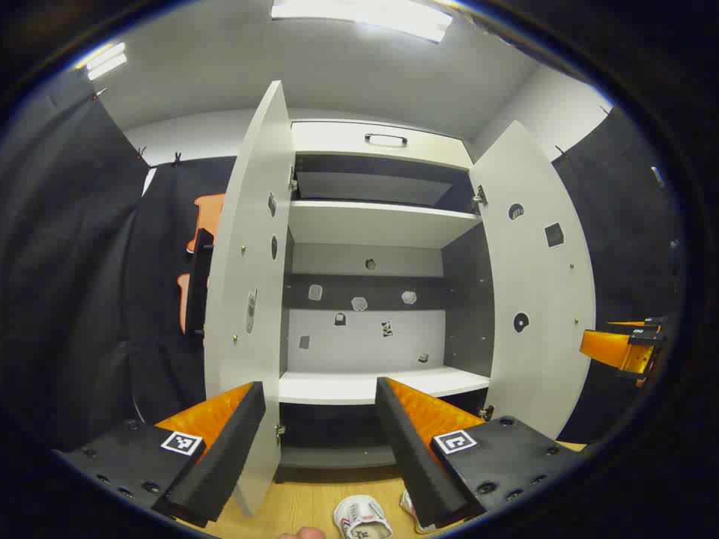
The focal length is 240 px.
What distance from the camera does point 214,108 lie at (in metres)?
1.335

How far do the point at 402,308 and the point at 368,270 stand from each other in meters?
0.174

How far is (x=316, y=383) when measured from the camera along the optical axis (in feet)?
1.636

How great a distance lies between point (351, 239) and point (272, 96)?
1.642ft

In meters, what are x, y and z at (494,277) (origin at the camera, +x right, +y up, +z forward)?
(0.318, -0.019, 0.498)

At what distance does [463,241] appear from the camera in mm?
649

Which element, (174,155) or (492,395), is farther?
(174,155)

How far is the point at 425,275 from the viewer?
77.4cm

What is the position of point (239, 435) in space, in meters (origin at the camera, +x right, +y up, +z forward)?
(-0.053, -0.092, 0.078)

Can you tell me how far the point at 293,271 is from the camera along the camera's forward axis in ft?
2.328

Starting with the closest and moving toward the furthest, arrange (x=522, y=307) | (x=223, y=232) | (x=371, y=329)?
(x=223, y=232) < (x=522, y=307) < (x=371, y=329)

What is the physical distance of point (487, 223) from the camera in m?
0.520

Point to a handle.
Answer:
(386,139)

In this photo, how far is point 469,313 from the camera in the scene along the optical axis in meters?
0.611

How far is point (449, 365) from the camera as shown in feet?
2.218

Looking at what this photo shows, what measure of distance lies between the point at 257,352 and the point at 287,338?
1.420 feet

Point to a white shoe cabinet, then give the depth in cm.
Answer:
(377,224), 61.6 cm

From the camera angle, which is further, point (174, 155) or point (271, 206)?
point (174, 155)

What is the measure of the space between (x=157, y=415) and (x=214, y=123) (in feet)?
6.874
